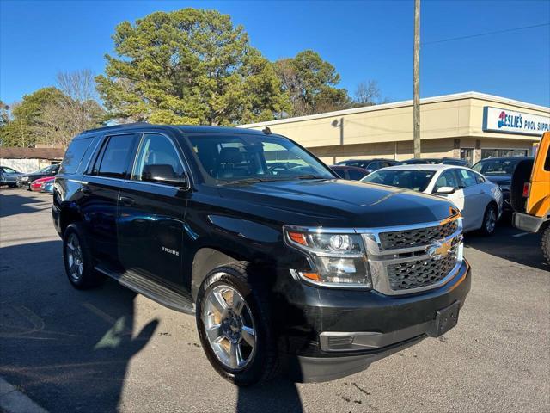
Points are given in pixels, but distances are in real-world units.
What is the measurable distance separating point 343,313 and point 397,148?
91.9 feet

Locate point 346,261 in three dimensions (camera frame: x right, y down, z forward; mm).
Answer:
(453, 344, 2674)

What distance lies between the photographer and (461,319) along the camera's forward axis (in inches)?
178

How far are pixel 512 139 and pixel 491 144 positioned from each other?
237 cm

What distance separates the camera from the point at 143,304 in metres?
5.05

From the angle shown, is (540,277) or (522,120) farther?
(522,120)

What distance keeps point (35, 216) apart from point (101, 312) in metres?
11.1

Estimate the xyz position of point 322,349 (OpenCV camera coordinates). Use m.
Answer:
(0.29, 0.88, 2.60)

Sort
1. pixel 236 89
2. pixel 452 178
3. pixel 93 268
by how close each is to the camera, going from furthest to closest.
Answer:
pixel 236 89 → pixel 452 178 → pixel 93 268

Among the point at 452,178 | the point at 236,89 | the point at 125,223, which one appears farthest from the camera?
the point at 236,89

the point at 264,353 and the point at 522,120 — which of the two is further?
the point at 522,120

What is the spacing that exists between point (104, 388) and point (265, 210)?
182cm

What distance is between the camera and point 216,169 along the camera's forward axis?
3785 mm

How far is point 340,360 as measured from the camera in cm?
264

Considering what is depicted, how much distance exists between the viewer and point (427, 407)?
9.64 feet

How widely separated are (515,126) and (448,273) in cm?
2766

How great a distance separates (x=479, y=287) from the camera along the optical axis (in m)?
5.69

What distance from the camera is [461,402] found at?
9.84 ft

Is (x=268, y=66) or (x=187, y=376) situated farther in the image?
(x=268, y=66)

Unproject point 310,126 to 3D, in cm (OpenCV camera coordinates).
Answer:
(283, -631, 3362)

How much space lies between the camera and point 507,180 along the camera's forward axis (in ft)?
37.7

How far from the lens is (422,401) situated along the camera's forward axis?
9.89 feet

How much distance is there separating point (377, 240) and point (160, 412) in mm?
1869
